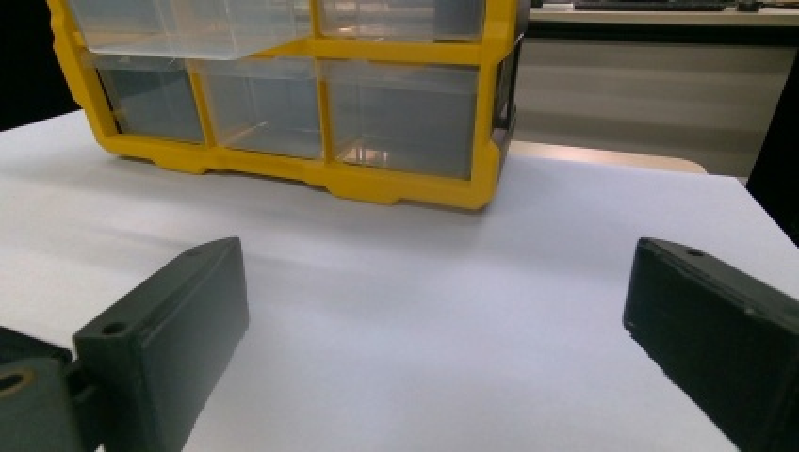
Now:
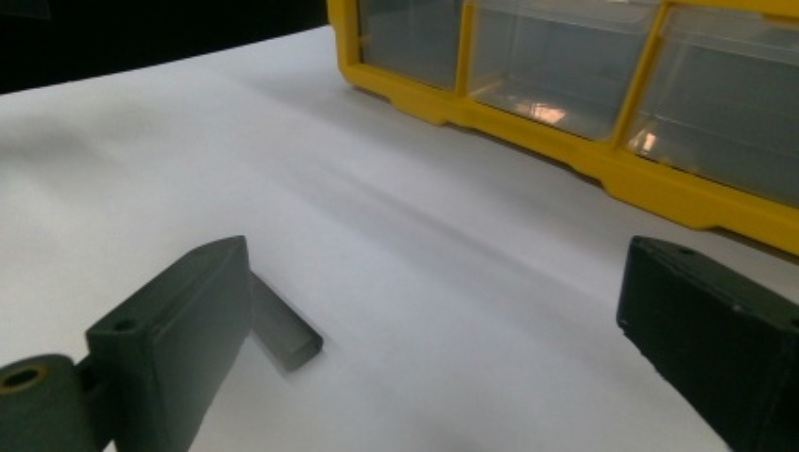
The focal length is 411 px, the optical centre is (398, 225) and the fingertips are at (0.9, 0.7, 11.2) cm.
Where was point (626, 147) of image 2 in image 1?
[336, 159]
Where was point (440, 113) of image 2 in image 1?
[198, 163]
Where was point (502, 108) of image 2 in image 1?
[247, 149]
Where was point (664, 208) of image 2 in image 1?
[371, 195]
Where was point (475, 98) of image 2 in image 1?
[226, 146]
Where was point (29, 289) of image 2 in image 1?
out of view
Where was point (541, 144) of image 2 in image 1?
[279, 169]
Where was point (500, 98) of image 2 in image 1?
[244, 142]
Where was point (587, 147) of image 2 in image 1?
[310, 165]
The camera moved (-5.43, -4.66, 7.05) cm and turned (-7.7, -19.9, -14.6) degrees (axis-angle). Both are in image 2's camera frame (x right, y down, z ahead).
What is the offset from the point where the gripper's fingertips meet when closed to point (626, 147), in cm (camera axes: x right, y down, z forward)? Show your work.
Same point in image 1: (336, 159)
Lens distortion: small
Without the rotation = (336, 159) rotated by (7.7, 19.9, 14.6) degrees = (506, 104)
Parallax in x = 506 - 626 = -120 px
Pixels from centre = 506 - 398 = 108 px
Depth = (focal length * move right - pixels from centre * move ahead) / parallax = (411 * (-5.43) - 108 * 7.05) / (-120) = (-2231.73 - 761.4) / (-120) = -2993.13 / (-120) = 24.9 cm
Right of the camera = (x - centre x) * depth / focal length = (626 - 398) * 24.9 / 411 = 13.8 cm
Down from the camera = (y - centre y) * depth / focal length = (147 - 225) * 24.9 / 411 = -4.7 cm
From the fingertips = (right, down, depth) - fingertips = (13.8, -4.7, 24.9) - (0.9, 0.7, 11.2) = (12.9, -5.4, 13.7) cm
If I closed now, would that point be between the fingertips? no
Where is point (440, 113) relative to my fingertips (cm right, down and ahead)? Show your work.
Same point in image 1: (198, 163)
Lens distortion: small
Without the rotation = (198, 163) rotated by (7.7, 19.9, 14.6) degrees = (376, 85)
Parallax in x = 376 - 440 = -64 px
Pixels from centre = 376 - 398 = -22 px
Depth = (focal length * move right - pixels from centre * move ahead) / parallax = (411 * (-5.43) - (-22) * 7.05) / (-64) = (-2231.73 - (-155.1)) / (-64) = -2076.63 / (-64) = 32.4 cm
Right of the camera = (x - centre x) * depth / focal length = (440 - 398) * 32.4 / 411 = 3.3 cm
Down from the camera = (y - centre y) * depth / focal length = (113 - 225) * 32.4 / 411 = -8.8 cm
From the fingertips = (right, down, depth) - fingertips = (3.3, -8.8, 32.4) - (0.9, 0.7, 11.2) = (2.4, -9.5, 21.2) cm
If I closed now, would that point be between the fingertips? no
